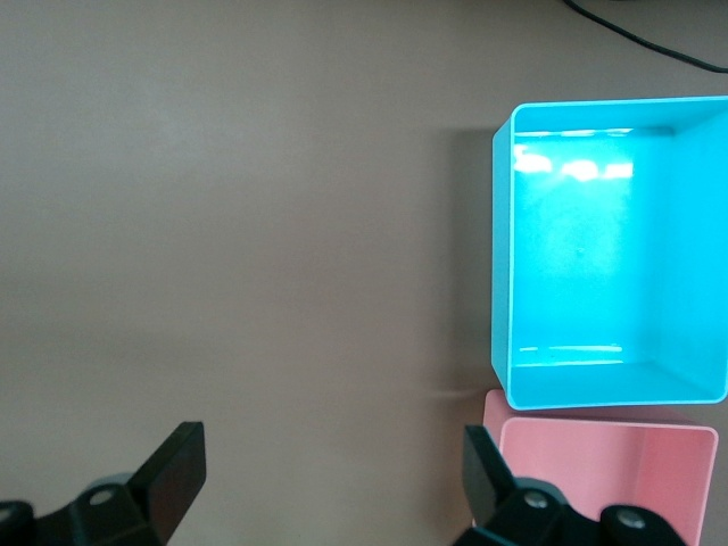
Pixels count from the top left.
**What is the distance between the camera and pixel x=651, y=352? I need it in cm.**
The range from the camera to pixel x=651, y=352 is 56 cm.

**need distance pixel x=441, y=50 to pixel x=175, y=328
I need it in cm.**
The actual distance between pixel x=441, y=50 and pixel x=175, y=328 is close to 47 cm.

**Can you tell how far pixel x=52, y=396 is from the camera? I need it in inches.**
In this image, the depth of pixel x=52, y=396 is roughly 23 in.

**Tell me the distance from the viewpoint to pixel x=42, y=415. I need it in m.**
Pixel x=42, y=415 has a depth from the camera of 0.58 m.

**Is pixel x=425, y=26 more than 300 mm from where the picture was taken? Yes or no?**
Yes.

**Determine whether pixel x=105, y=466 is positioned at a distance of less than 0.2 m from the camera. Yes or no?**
No.

